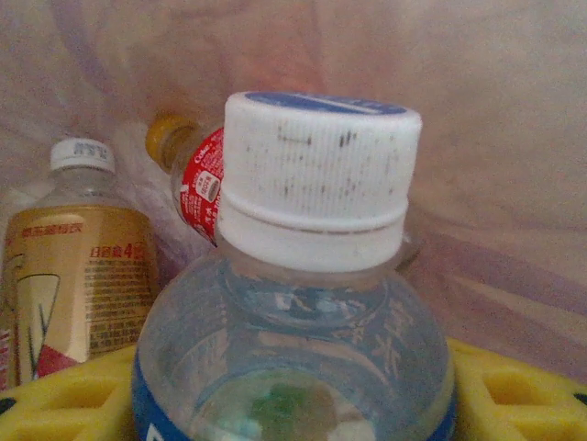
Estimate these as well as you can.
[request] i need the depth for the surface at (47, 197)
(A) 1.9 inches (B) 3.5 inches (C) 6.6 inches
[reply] C
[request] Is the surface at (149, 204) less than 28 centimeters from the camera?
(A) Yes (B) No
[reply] A
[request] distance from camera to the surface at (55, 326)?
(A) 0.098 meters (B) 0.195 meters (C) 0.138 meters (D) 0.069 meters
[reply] C
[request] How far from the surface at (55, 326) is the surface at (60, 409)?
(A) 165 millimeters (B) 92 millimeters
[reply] B
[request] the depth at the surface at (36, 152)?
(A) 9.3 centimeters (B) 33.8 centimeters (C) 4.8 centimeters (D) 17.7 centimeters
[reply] D
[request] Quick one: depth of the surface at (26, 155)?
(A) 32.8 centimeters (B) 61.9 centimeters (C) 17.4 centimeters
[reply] C
